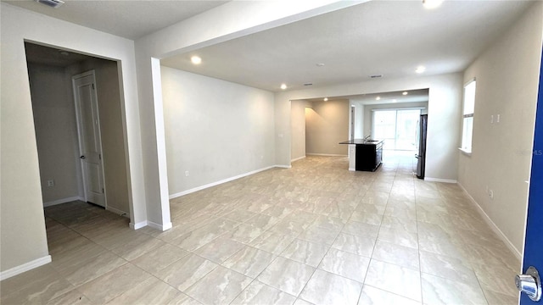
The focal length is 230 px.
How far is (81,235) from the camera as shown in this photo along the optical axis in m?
3.09

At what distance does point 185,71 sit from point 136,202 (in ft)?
9.49

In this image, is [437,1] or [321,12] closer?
[321,12]

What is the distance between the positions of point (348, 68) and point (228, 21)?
3.20 metres

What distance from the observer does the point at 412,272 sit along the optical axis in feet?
7.29

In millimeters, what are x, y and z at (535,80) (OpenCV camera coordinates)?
(2508, -688, 2189)

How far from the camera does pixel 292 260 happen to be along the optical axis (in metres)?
2.46

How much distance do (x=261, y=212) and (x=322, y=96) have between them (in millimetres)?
4521

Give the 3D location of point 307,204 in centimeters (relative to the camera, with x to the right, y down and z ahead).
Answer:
(66, 95, 419)

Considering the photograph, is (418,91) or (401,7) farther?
(418,91)

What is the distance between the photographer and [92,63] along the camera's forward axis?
12.7 ft

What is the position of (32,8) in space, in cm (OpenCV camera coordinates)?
(-237, -143, 229)

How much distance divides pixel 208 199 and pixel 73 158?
2.84 meters

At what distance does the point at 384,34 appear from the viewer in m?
3.01

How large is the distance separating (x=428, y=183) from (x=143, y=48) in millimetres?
6339

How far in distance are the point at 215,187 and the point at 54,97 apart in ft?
11.5

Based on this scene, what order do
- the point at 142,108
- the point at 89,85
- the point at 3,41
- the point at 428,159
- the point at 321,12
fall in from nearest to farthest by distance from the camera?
1. the point at 321,12
2. the point at 3,41
3. the point at 142,108
4. the point at 89,85
5. the point at 428,159

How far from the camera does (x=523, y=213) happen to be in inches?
93.1

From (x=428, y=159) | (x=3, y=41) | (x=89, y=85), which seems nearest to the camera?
(x=3, y=41)

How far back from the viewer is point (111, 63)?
11.5 ft

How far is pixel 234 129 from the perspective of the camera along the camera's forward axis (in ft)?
20.4

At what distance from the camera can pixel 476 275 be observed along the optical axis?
2145 mm

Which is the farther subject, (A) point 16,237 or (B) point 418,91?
(B) point 418,91
